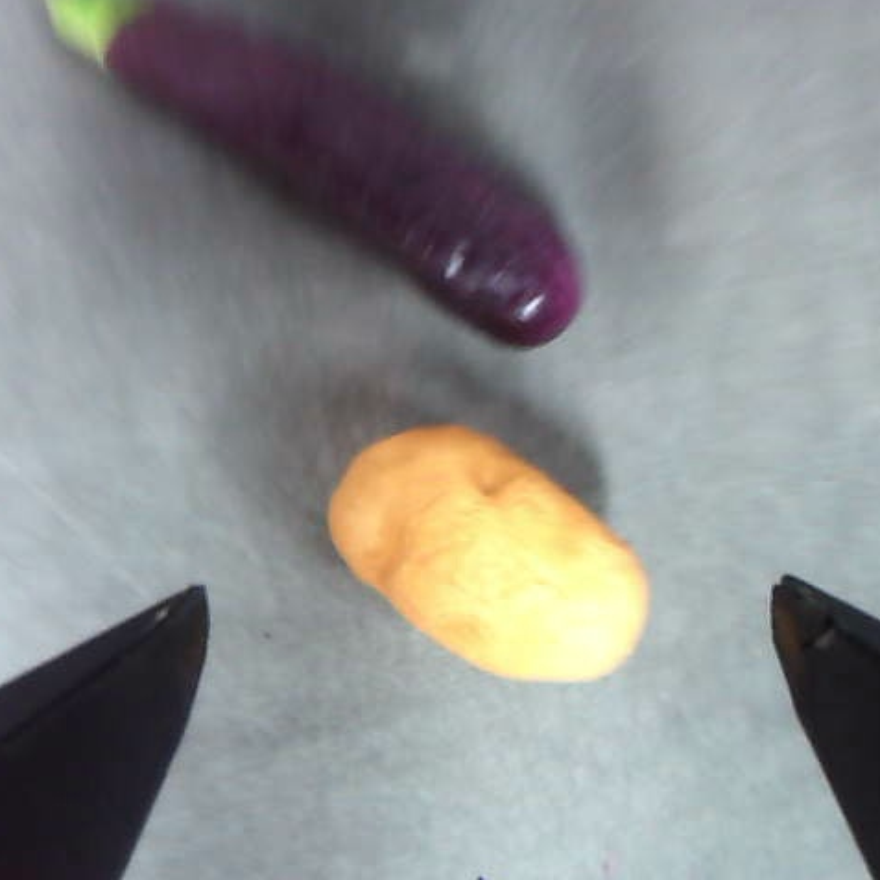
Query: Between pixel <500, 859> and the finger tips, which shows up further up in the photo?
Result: The finger tips.
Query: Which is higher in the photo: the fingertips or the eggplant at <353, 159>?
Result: The eggplant at <353, 159>.
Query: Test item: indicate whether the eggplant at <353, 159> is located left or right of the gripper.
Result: left
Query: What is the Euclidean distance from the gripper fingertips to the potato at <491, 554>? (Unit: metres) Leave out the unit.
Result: 0.081
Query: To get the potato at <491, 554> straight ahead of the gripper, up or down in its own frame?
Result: down
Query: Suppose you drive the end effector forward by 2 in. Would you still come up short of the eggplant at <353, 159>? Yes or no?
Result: Yes.
